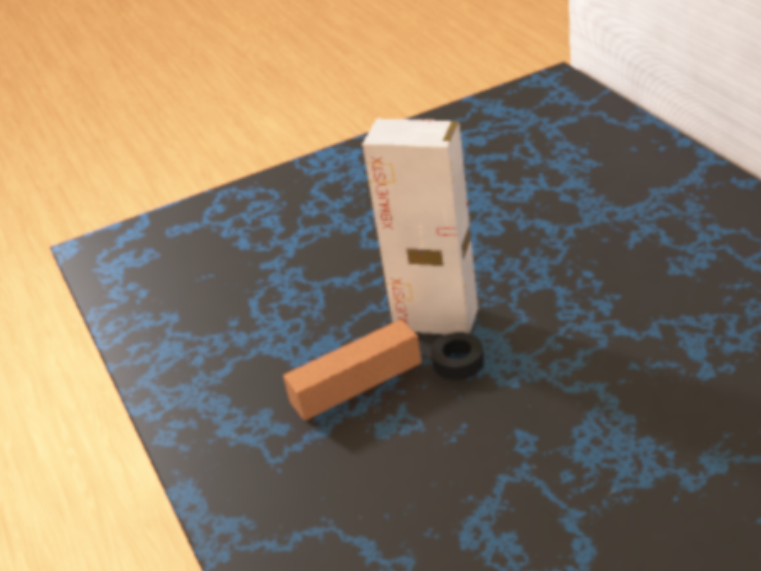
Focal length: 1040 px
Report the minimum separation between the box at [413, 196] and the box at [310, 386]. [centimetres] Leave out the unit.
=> 2.5
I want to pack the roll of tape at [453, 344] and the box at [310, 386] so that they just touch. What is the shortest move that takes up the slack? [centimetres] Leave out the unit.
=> 1.2
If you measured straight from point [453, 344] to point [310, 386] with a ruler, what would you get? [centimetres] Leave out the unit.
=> 16.6
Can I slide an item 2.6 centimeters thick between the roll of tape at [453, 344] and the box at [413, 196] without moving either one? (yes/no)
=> No
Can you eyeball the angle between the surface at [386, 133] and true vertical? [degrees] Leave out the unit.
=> 90
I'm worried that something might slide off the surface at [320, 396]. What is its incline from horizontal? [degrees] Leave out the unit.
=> 90
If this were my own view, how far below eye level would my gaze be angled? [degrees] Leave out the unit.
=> 37
